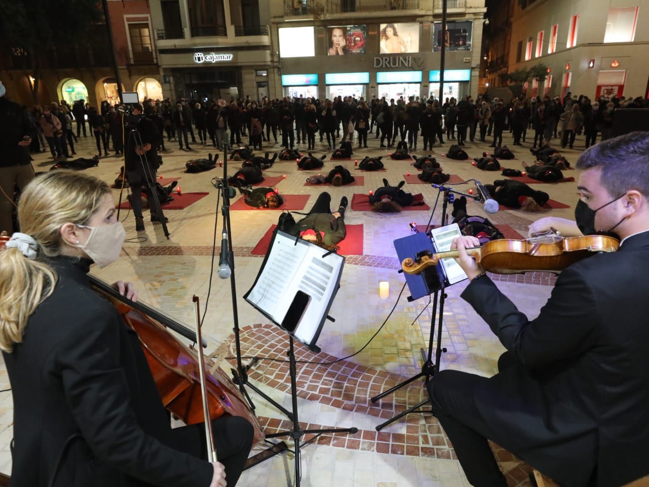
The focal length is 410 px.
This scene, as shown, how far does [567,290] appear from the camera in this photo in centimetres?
148

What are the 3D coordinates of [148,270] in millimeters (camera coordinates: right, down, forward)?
(-2435, 372, 5742)

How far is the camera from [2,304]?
1.36m

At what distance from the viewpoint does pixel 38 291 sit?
1384mm

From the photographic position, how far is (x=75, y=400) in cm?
131

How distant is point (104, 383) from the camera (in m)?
1.33

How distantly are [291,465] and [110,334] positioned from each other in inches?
71.7

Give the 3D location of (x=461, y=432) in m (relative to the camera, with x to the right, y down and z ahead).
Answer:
(0.71, 0.98, 2.09)

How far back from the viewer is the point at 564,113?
588 inches

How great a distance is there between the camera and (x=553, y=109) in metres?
14.4

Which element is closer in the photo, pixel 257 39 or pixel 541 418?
pixel 541 418

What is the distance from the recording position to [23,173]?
20.0 ft

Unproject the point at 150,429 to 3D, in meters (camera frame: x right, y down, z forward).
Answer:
(-0.69, 0.74, 1.64)

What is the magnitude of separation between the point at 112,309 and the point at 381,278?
415cm

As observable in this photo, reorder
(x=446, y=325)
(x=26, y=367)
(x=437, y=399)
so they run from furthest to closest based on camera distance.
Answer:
(x=446, y=325)
(x=437, y=399)
(x=26, y=367)

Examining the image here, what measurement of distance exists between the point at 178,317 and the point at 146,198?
5570mm

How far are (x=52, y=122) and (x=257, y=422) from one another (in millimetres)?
15208

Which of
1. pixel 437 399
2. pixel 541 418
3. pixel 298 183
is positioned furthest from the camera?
pixel 298 183

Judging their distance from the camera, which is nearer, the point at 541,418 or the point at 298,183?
the point at 541,418

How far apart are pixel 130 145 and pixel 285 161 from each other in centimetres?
805

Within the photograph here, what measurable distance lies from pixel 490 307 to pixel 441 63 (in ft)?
59.8

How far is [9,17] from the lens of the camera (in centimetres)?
2107

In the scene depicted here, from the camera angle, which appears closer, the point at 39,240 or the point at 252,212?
the point at 39,240
